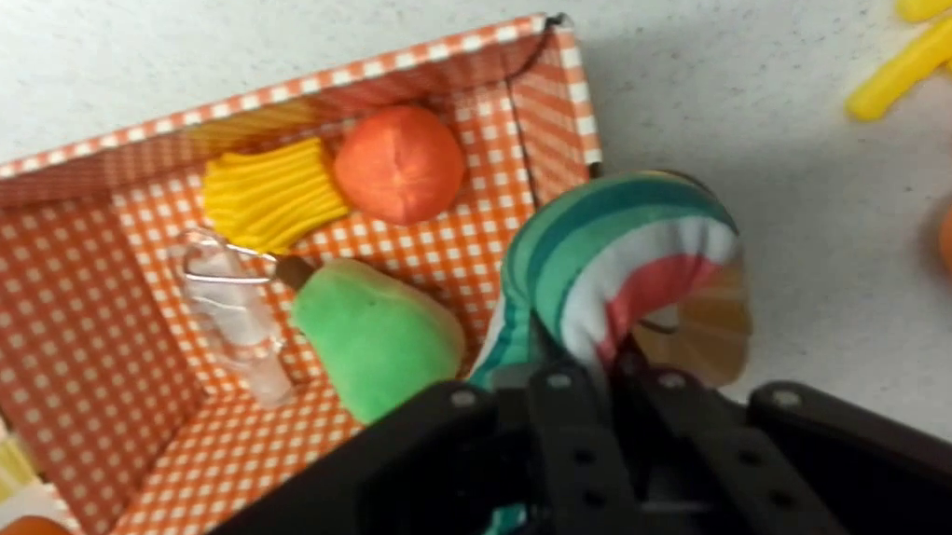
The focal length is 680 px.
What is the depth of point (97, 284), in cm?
33.5
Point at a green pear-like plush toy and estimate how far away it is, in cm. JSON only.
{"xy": [379, 341], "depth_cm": 29.3}
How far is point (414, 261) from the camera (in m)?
0.337
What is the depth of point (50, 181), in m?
0.264
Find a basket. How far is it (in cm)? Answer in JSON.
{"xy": [49, 349], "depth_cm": 30.9}
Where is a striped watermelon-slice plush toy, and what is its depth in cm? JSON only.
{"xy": [616, 228], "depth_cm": 13.8}
